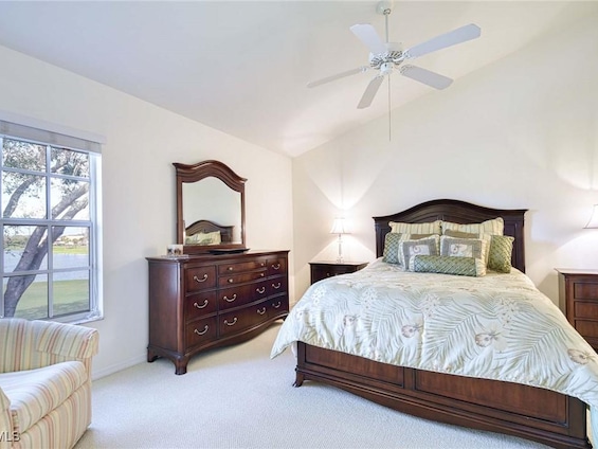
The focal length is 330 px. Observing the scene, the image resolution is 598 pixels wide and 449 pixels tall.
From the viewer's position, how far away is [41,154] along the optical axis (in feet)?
8.22

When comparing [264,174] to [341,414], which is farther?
[264,174]

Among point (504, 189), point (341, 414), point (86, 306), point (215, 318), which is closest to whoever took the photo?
point (341, 414)

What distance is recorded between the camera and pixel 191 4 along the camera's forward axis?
2.18 m

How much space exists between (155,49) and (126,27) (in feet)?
0.92

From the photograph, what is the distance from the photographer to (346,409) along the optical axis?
2.29 meters

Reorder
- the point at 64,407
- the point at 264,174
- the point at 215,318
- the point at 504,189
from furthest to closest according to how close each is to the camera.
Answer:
the point at 264,174 > the point at 504,189 > the point at 215,318 > the point at 64,407

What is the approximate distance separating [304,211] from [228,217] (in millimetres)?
1626

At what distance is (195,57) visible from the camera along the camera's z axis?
106 inches

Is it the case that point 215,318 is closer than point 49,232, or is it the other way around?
point 49,232

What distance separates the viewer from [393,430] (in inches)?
80.8

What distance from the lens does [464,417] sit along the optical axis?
203 cm

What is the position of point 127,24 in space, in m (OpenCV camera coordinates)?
(-1.17, -1.35, 2.20)

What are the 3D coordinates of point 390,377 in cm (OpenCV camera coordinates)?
(62, 105, 228)

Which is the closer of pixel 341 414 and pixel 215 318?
pixel 341 414

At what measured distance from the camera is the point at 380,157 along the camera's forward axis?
4850mm

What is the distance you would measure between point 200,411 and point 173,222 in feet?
6.19

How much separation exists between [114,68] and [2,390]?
232 cm

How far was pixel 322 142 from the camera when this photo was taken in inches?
206

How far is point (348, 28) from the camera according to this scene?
2889mm

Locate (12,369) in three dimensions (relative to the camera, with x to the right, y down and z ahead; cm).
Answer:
(-164, 82, 181)

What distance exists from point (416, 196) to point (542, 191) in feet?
4.53

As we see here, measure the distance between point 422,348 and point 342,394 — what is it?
31.0 inches
